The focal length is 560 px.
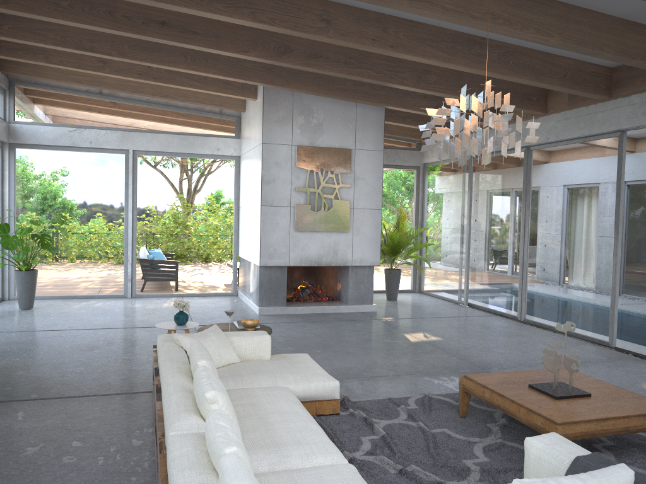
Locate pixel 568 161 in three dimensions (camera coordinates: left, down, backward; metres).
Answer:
(-3.46, -1.14, -7.89)

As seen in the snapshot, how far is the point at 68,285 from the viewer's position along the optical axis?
9.91 metres

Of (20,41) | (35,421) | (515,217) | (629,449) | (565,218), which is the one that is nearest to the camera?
(629,449)

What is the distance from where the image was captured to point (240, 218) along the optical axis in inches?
417

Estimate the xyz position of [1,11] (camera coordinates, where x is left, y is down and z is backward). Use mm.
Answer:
(3459, -2488, -6020)

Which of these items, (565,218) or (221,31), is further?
(565,218)

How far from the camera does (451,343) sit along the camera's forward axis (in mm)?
7124

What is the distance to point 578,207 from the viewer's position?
7690 mm

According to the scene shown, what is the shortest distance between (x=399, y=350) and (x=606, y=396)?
2935mm

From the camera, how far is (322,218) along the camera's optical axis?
29.4 ft

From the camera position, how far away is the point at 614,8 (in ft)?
17.4

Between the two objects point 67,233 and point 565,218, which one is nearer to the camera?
point 565,218

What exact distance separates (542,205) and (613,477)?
690 centimetres

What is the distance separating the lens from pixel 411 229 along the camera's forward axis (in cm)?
1116

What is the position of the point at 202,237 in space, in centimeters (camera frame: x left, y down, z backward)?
(228, -8, -1057)

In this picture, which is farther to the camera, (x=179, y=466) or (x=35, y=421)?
(x=35, y=421)

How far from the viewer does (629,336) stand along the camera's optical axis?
320 inches

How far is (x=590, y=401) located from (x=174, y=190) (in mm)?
8239

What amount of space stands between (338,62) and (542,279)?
173 inches

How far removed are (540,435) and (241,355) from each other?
9.06 feet

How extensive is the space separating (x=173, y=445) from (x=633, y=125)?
6.45 metres

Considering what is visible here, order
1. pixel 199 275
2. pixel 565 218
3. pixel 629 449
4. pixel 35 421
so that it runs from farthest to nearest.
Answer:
1. pixel 199 275
2. pixel 565 218
3. pixel 35 421
4. pixel 629 449

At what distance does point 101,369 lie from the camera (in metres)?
5.53
